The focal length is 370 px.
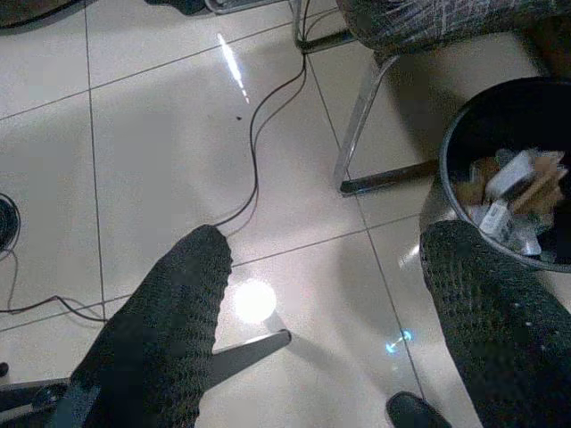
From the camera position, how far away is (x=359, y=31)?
1.122 ft

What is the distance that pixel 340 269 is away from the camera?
676mm

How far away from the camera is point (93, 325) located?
0.71 m

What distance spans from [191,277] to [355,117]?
0.48m

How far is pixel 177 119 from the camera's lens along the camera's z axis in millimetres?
828

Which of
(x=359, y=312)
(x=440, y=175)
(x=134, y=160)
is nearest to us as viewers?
(x=440, y=175)

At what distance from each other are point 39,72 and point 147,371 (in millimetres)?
1124

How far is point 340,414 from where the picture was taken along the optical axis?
0.60 m

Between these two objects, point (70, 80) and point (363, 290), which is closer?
point (363, 290)

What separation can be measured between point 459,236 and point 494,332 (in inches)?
1.04

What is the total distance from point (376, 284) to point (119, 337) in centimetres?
63.7

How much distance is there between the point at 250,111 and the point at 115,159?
0.33 metres

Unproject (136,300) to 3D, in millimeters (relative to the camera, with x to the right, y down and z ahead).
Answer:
(-28, 16, 67)

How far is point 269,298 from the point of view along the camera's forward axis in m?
0.68

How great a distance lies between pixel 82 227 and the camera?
783mm

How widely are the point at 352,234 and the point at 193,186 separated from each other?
35.0 centimetres

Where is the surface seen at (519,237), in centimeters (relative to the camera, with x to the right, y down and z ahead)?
(37.3, 3.6, 57.3)

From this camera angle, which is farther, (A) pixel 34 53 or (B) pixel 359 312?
(A) pixel 34 53

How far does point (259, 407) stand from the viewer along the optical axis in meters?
0.62

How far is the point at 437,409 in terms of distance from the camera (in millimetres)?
585

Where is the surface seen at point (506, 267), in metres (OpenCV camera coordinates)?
(0.045, 0.011, 0.073)

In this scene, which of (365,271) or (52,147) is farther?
(52,147)

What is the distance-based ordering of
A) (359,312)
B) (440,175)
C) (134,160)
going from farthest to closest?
(134,160)
(359,312)
(440,175)
